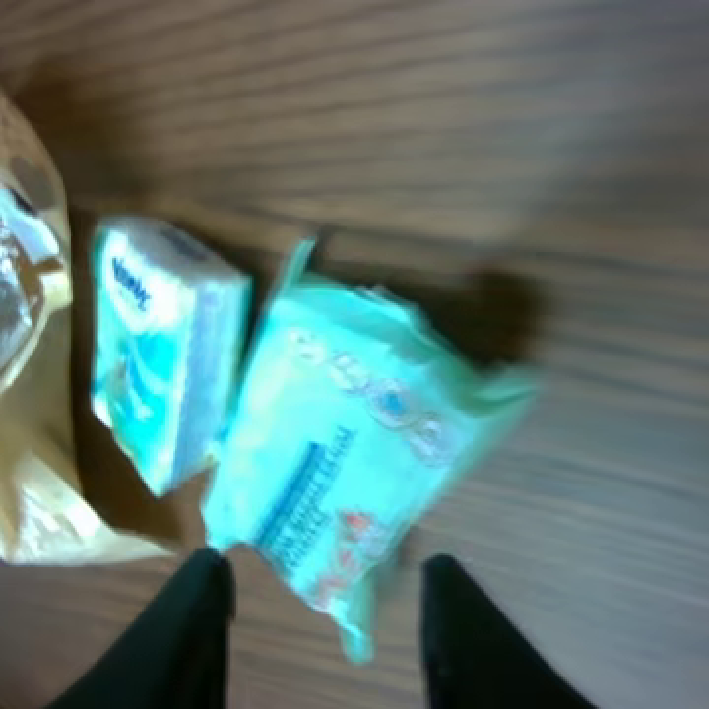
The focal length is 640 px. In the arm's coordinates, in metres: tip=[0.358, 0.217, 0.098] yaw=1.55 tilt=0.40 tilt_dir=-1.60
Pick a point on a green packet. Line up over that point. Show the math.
Green packet: pixel (371, 416)
Where the gripper would land: (473, 360)
Gap right in the picture ≈ -0.026 m
Gap up in the picture ≈ -0.019 m
Picture right, in the arm's axes = (cos(yaw), sin(yaw)) = (cos(1.55), sin(1.55)) = (0.021, 1.000)
Picture up, in the arm's axes = (-sin(yaw), cos(yaw)) = (-1.000, 0.021)
Move = gap right · picture right + gap up · picture up = -0.026 · (0.021, 1.000) + (-0.019) · (-1.000, 0.021) = (0.018, -0.026) m
New position = tip + move = (0.358, 0.217) + (0.018, -0.026) = (0.376, 0.191) m
Distance to move = √(0.018² + (-0.026)²) = 0.032 m
Lined up to begin with (within 0.02 m)? 0.032 ≥ 0.02, so no
